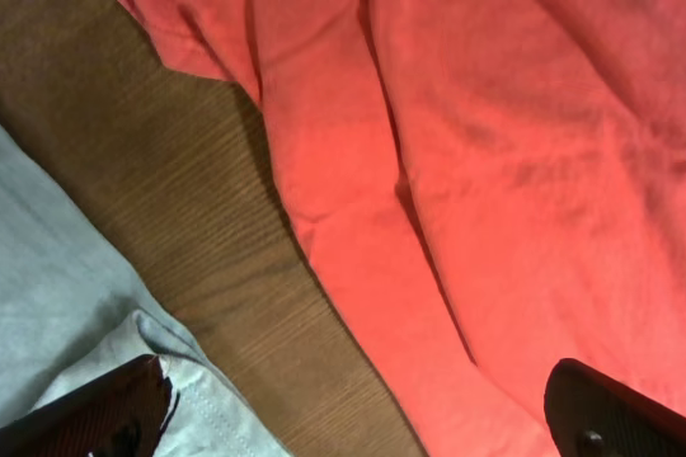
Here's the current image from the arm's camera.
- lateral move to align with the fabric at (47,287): Left by 5.5 inches
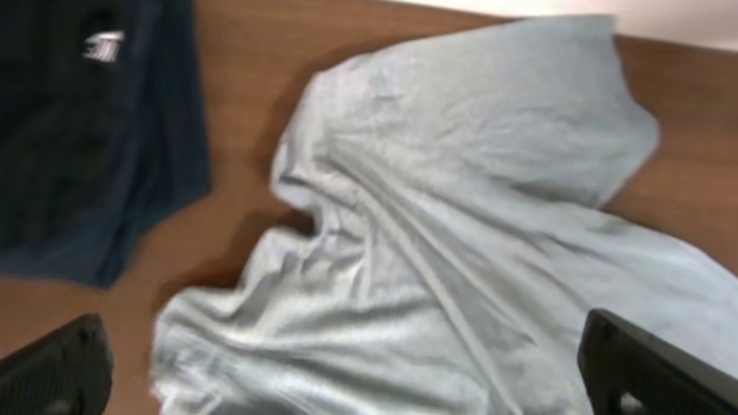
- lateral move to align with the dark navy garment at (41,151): Left by 8.2 inches
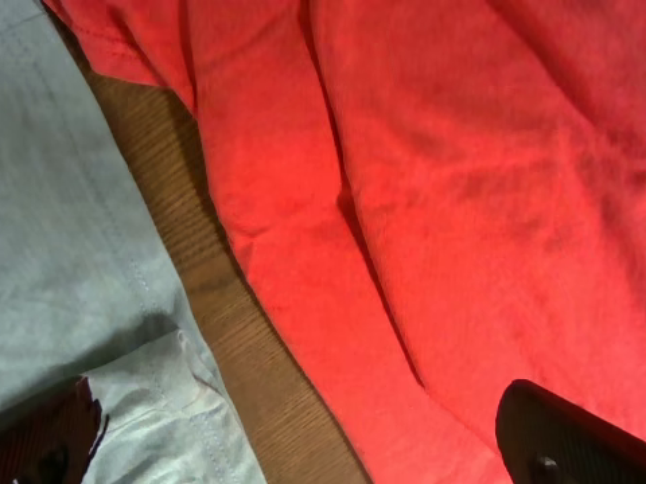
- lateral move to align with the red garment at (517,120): Right by 4.0 inches
